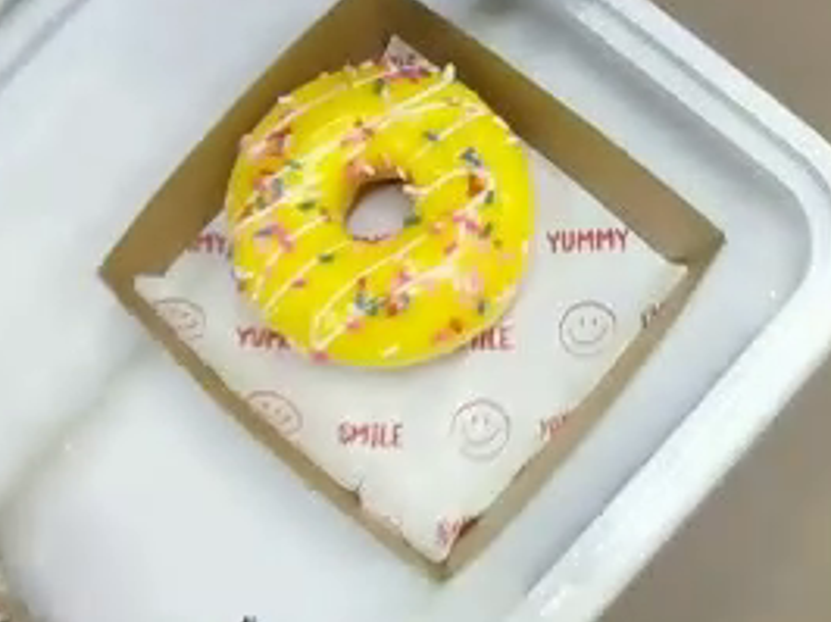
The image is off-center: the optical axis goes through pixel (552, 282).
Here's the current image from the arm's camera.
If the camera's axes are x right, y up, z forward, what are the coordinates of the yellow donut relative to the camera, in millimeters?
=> (-47, -7, 317)
